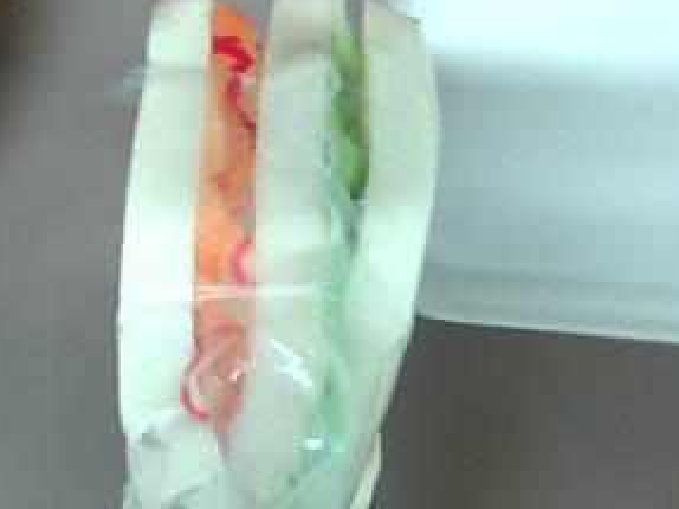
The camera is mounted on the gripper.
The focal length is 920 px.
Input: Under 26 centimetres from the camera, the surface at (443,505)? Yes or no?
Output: No.
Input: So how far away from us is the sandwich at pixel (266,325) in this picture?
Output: 12.1 centimetres.
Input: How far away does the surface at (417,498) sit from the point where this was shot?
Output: 38.9 centimetres.
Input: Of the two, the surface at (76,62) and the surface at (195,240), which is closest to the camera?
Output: The surface at (195,240).
